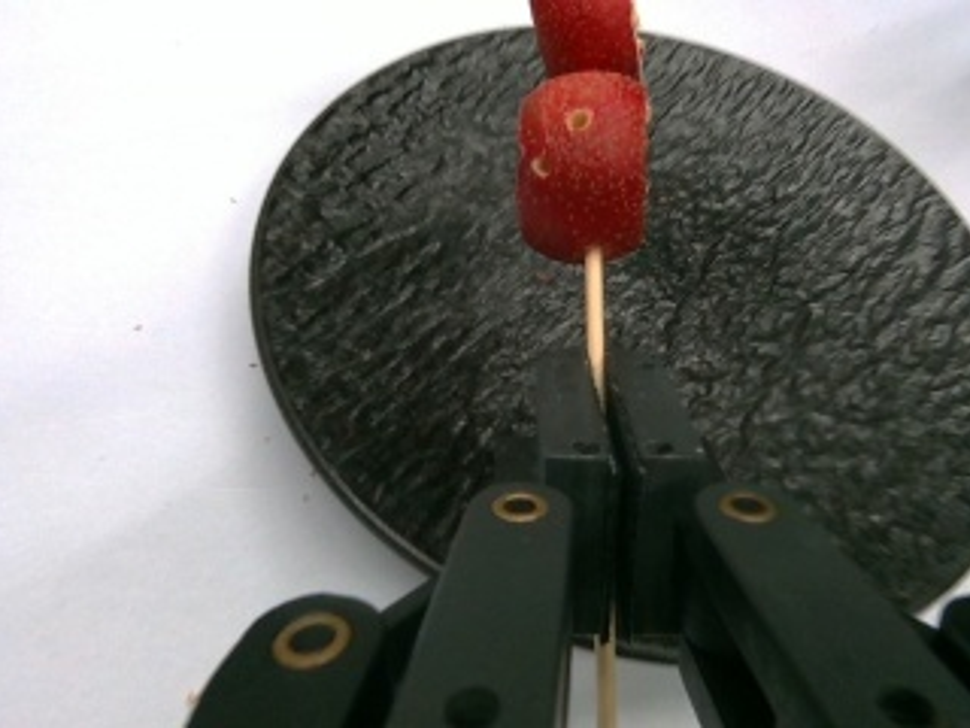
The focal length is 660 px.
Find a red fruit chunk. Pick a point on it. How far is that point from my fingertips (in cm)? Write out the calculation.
Where the fingertips would meet: at (587, 402), depth ~ 11.2 cm
Red fruit chunk: at (583, 113), depth ~ 10.0 cm
Ahead = object depth - fingertip depth = 10.0 - 11.2 = -1.2 cm
Right of the fingertips ~ -0.2 cm
Down from the fingertips ~ -4.5 cm
Distance = sqrt(ahead**2 + right**2 + down**2) = sqrt((-1.2)**2 + (-0.2)**2 + (-4.5)**2) = 4.7 cm
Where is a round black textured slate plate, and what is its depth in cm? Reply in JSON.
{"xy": [807, 292], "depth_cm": 19.4}
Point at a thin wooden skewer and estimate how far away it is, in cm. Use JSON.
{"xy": [595, 323], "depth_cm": 11.0}
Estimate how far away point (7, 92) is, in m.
0.208
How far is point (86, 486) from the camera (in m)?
0.146
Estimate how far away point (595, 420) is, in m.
0.087
